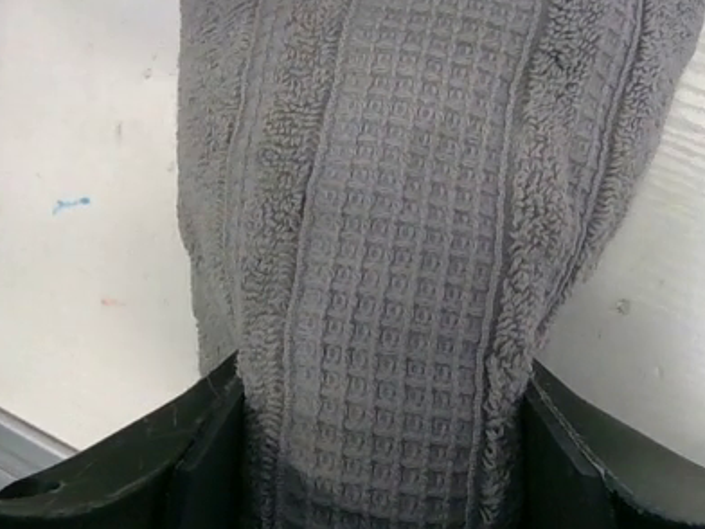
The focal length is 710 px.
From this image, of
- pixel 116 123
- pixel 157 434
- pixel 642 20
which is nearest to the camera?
pixel 157 434

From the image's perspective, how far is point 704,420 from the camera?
17.9 cm

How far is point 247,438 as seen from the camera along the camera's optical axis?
109 millimetres

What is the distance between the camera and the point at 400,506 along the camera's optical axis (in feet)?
0.351

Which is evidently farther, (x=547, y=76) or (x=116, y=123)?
(x=116, y=123)

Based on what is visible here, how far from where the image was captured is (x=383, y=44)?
4.38 inches

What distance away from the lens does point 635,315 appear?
0.604 feet

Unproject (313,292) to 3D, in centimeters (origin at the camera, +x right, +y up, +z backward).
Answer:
(-0.6, -0.4, -11.0)

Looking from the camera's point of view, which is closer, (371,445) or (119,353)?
(371,445)

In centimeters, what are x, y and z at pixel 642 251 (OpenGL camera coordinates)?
(7.7, 0.4, -18.3)

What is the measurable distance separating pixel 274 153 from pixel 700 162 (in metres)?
0.119

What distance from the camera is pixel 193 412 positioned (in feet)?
0.336

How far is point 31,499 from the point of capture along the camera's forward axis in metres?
0.070

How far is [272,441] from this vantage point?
0.364 ft

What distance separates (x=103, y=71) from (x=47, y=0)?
0.113 feet

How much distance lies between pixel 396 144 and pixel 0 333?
21.2cm

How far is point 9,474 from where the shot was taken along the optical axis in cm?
26.6

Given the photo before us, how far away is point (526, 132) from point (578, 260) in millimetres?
25

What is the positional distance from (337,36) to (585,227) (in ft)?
0.170

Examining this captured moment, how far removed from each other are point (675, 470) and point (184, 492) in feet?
0.183

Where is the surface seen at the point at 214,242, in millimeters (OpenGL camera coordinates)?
(-25, 4, -130)

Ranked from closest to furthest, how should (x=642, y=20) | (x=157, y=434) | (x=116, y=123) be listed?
(x=157, y=434)
(x=642, y=20)
(x=116, y=123)

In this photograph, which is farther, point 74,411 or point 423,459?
point 74,411
